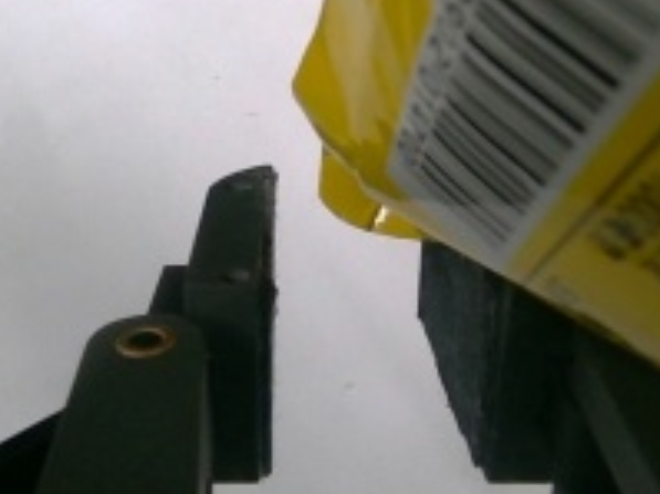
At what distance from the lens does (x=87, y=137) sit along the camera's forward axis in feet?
0.964

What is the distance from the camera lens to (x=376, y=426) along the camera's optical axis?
21.1 centimetres

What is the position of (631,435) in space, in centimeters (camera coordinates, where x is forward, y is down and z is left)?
(6.2, 1.5, -2.5)

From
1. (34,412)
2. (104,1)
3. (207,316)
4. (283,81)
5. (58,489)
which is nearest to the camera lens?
(58,489)

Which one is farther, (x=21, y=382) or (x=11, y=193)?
(x=11, y=193)

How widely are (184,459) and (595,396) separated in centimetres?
3.8

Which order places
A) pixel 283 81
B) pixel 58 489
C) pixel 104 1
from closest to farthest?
pixel 58 489 < pixel 283 81 < pixel 104 1

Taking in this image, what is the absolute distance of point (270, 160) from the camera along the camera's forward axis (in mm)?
275

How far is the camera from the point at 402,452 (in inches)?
8.13

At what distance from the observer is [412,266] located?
0.241 m

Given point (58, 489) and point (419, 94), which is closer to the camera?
point (58, 489)

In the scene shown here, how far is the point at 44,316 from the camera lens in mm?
245

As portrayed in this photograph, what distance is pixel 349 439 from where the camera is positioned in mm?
210

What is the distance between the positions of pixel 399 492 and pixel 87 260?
0.441 feet

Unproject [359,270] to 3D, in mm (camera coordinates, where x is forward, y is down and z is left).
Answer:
(242, 7, -10)

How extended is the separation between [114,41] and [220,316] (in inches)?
11.28

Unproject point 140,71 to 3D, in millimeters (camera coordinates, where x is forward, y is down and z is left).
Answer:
(315, -79, 85)

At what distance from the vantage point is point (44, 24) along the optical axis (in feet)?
1.126

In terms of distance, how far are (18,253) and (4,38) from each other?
0.456 feet

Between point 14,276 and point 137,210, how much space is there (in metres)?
0.050

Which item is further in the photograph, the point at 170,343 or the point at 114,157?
the point at 114,157

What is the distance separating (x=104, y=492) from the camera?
55mm

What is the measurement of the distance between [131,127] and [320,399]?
0.479 ft
